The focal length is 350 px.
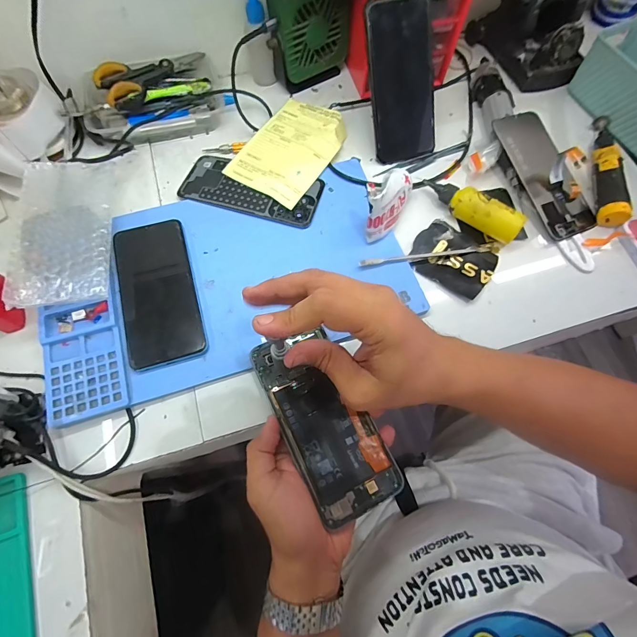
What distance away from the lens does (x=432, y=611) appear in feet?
0.939

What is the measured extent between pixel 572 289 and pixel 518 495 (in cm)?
26.1

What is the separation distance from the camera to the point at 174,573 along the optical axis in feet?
1.789

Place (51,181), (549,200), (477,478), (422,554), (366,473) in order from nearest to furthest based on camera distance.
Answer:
(366,473)
(422,554)
(51,181)
(549,200)
(477,478)

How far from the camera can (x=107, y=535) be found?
0.330 m

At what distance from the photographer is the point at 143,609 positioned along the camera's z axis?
0.358 m

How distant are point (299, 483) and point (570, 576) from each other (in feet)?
0.791

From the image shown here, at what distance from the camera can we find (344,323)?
215mm

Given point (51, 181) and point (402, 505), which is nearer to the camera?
point (51, 181)

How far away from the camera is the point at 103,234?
35.1cm

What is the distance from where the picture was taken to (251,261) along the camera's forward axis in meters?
0.393

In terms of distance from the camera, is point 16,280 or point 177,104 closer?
point 16,280

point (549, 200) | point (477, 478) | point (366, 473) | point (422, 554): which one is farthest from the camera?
point (477, 478)

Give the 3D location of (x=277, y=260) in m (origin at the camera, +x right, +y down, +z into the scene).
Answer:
(-0.046, -0.065, 0.392)

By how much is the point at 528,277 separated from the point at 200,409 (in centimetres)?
37.7

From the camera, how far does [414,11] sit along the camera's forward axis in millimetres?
394

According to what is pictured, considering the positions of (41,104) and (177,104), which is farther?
(177,104)

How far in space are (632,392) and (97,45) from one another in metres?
0.681

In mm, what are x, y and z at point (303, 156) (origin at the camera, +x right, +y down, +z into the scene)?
(-19, -200, 434)

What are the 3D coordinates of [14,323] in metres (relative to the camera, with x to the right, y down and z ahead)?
(-0.309, 0.006, 0.357)

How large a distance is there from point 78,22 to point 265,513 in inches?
22.48

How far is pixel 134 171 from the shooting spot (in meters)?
0.440

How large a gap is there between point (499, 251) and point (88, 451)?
1.570 feet
